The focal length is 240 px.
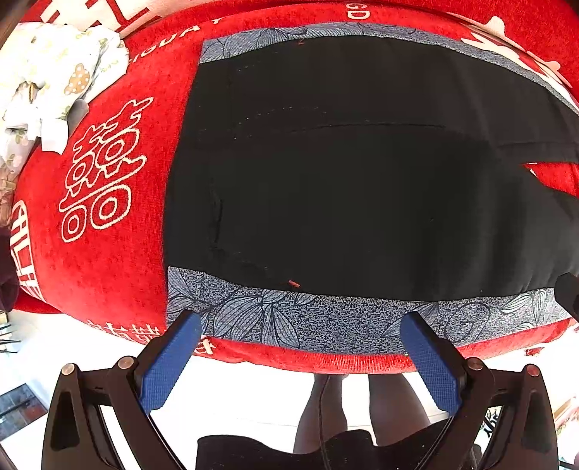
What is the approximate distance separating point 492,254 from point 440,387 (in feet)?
0.631

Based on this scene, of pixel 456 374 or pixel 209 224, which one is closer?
pixel 456 374

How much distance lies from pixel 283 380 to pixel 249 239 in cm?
83.4

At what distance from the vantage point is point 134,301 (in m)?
0.278

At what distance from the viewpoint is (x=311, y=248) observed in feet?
0.712

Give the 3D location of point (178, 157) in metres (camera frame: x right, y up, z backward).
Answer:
(-0.132, 0.092, -0.251)

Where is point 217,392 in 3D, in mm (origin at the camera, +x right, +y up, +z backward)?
(-331, -704, -869)

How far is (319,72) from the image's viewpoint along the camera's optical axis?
8.59 inches

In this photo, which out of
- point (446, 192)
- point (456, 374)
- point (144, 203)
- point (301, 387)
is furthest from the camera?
point (301, 387)

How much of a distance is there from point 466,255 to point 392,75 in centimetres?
20.2

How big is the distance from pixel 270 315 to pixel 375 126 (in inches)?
8.52

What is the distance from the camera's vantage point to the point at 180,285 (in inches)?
10.15

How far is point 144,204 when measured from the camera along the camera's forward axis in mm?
259

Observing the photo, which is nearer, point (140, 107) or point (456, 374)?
point (456, 374)

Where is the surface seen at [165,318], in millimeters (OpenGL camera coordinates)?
(-166, -109, -274)

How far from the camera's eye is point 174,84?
0.871 ft

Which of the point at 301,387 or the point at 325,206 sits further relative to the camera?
the point at 301,387

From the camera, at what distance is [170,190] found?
0.828 feet

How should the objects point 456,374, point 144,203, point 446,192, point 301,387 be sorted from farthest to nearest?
point 301,387 > point 144,203 > point 446,192 > point 456,374

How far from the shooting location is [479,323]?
0.604ft

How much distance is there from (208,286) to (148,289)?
0.329 feet

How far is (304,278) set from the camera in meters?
0.221

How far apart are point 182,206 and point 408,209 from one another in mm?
233
